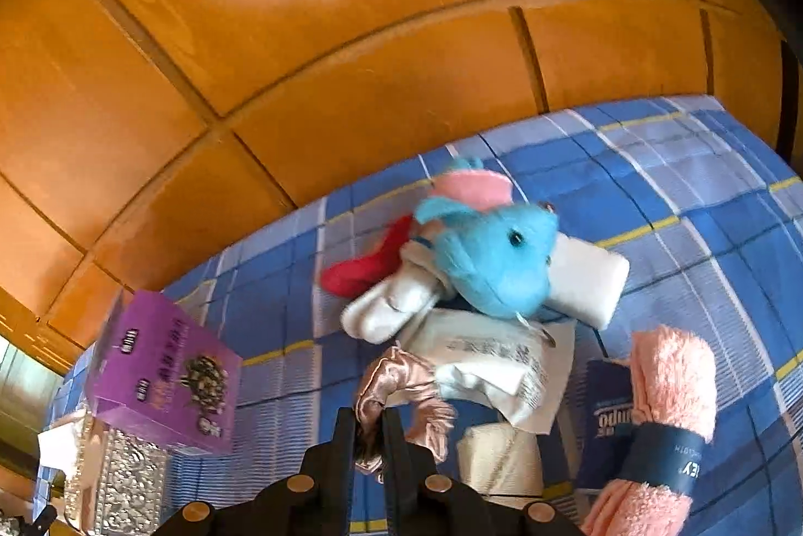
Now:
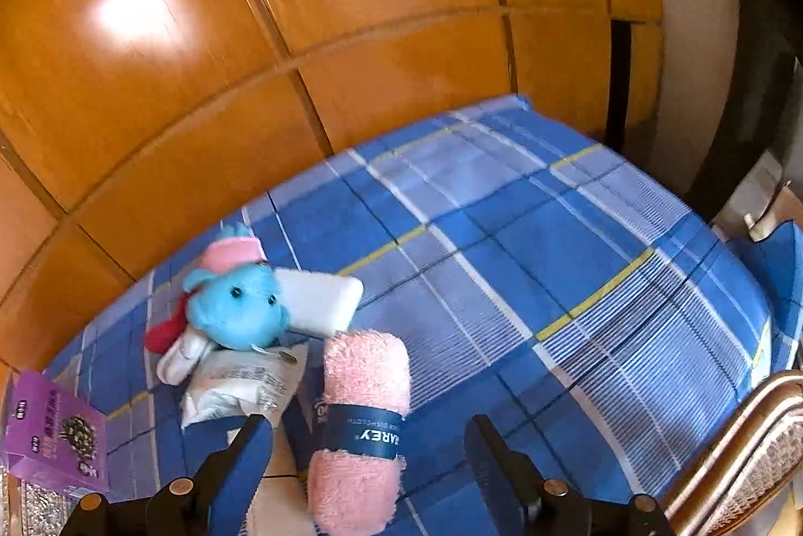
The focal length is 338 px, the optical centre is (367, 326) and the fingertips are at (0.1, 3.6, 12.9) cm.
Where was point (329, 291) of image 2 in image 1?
[598, 265]
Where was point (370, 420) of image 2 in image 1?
[694, 450]
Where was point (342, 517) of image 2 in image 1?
out of view
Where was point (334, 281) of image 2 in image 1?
[602, 254]
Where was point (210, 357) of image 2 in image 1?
[432, 315]
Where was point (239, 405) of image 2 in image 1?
[483, 390]
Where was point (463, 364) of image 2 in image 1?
[722, 389]
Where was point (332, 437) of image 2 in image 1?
[655, 468]
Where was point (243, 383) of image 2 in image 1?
[499, 363]
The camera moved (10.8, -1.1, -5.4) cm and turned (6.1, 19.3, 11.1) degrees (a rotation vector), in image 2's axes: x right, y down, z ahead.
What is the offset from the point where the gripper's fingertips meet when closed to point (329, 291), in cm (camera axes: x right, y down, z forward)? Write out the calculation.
Same point in image 1: (598, 265)
Lens distortion: too large to triangulate
Estimated depth ≈ 28.6 cm
Right of the camera = (x - centre x) × depth / focal length = (329 - 367) × 28.6 / 338 = -3.2 cm
Down from the camera = (y - centre y) × depth / focal length = (291 - 326) × 28.6 / 338 = -3.0 cm
Offset = (right, down, depth) - fingertips = (-3.2, -3.0, 28.6) - (0.1, 3.6, 12.9) = (-3.3, -6.6, 15.7) cm
Between the fingers? no
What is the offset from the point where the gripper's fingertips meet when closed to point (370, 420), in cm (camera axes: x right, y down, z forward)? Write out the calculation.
Same point in image 1: (694, 450)
Lens distortion: too large to triangulate
Estimated depth ≈ 17.3 cm
Right of the camera = (x - centre x) × depth / focal length = (370 - 367) × 17.3 / 338 = 0.2 cm
Down from the camera = (y - centre y) × depth / focal length = (420 - 326) × 17.3 / 338 = 4.8 cm
Offset = (right, down, depth) - fingertips = (0.2, 4.8, 17.3) - (0.1, 3.6, 12.9) = (0.1, 1.2, 4.4) cm
Between the fingers? no
